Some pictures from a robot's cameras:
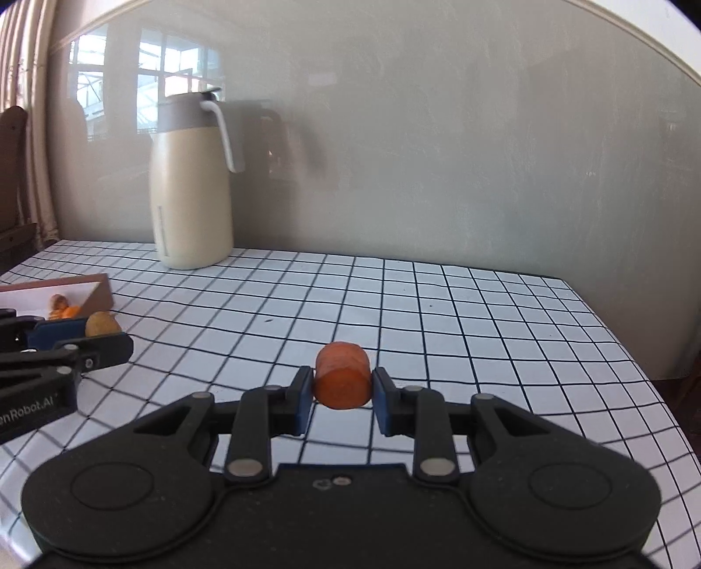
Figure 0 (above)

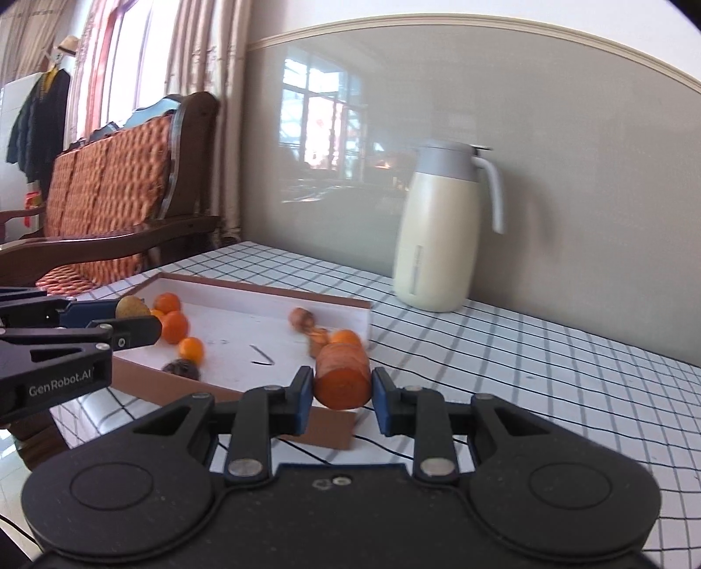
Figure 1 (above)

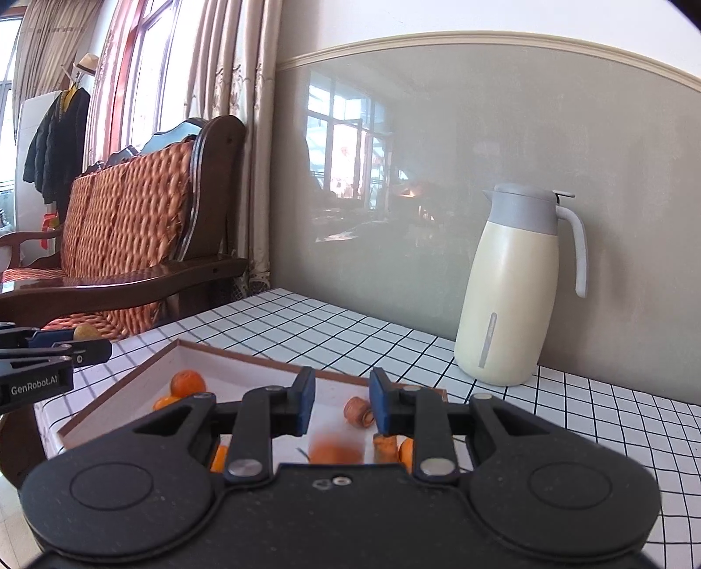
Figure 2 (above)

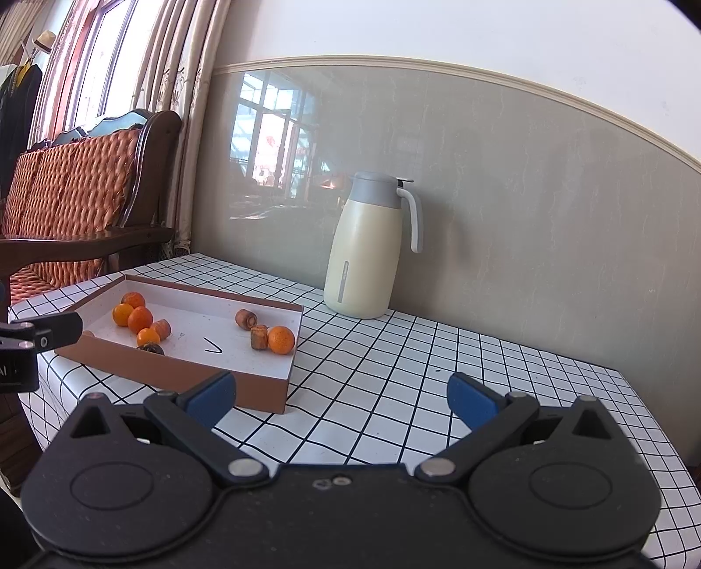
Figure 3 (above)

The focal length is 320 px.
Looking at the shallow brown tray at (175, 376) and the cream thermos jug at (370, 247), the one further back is the cream thermos jug.
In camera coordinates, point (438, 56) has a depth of 22.3 inches.
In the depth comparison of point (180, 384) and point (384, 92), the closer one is point (180, 384).
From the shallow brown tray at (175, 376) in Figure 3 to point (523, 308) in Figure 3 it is 25.8 inches.
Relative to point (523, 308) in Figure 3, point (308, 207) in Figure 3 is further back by 4.8 inches.
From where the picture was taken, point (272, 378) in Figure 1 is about 13.1 inches away.
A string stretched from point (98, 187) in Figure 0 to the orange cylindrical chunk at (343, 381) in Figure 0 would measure 30.3 inches.
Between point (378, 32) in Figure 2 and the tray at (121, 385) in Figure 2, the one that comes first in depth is the tray at (121, 385) in Figure 2.
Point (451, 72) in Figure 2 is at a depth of 18.0 inches.
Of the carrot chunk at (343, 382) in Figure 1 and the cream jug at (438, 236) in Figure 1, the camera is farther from the cream jug.
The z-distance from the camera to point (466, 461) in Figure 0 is 7.3 inches.
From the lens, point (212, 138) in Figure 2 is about 24.0 inches away.
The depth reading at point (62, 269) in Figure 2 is 52.8 inches.
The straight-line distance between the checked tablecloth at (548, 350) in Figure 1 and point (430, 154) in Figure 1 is 13.7 inches.
